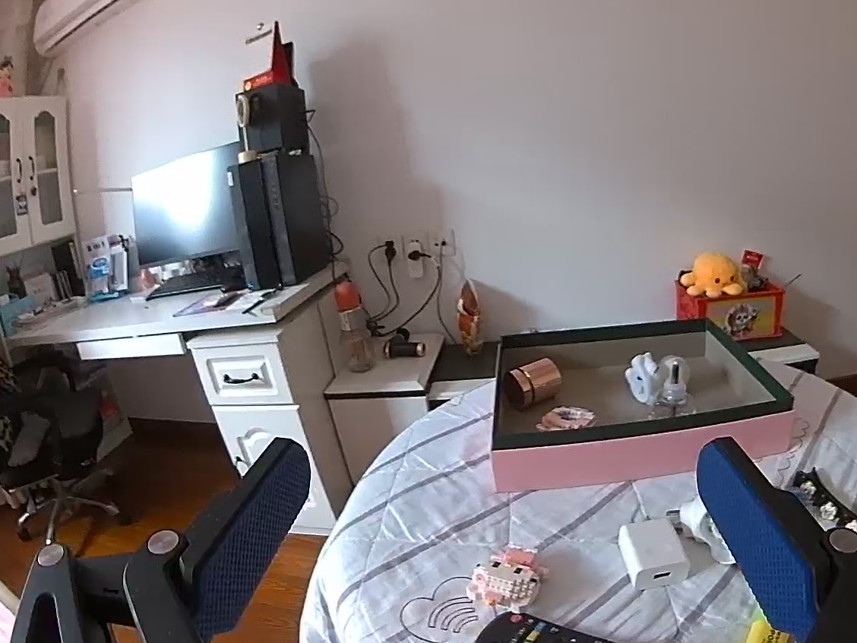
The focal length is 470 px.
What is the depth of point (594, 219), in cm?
144.3
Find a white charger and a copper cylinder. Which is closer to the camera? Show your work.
White charger: at (656, 562), depth: about 26.0 cm
Copper cylinder: at (533, 383), depth: about 49.5 cm
Comparison: 26.0 < 49.5
Closer: white charger
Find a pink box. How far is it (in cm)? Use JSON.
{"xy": [766, 431], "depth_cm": 36.0}
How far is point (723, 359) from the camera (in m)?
0.517
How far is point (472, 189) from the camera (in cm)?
143.0
